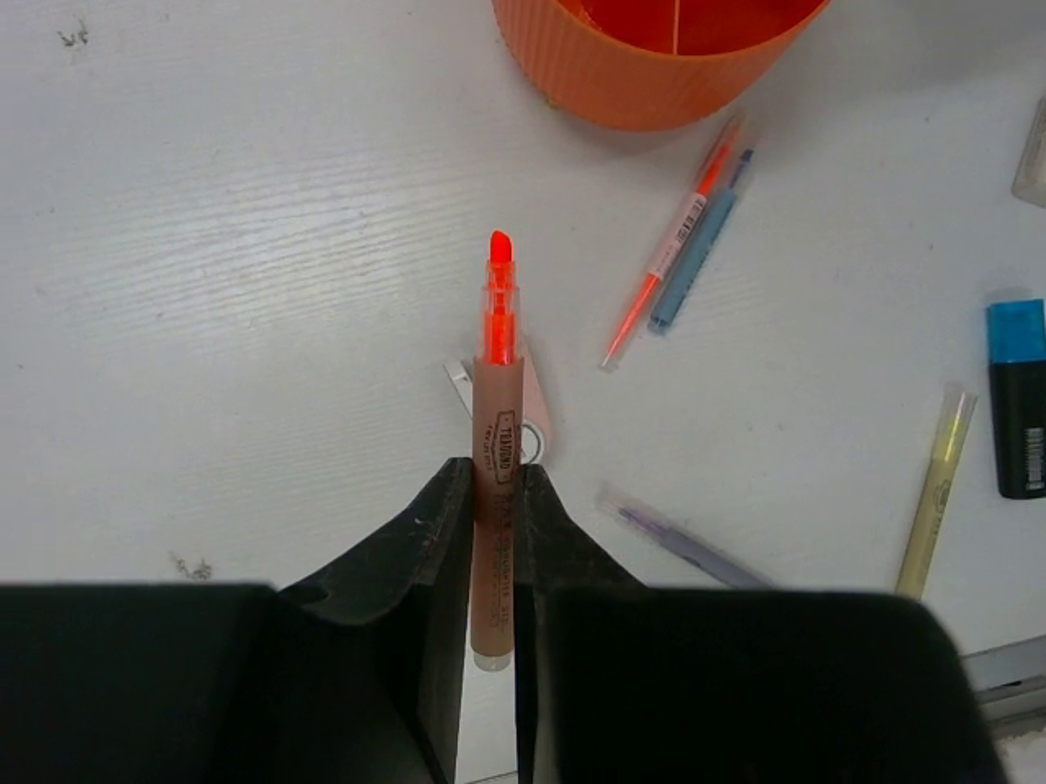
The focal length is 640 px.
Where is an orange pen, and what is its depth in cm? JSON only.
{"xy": [492, 384], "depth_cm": 13.1}
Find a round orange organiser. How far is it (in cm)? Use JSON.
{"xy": [654, 74], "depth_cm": 24.5}
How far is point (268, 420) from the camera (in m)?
0.32
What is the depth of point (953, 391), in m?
0.34
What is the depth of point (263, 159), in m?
0.32
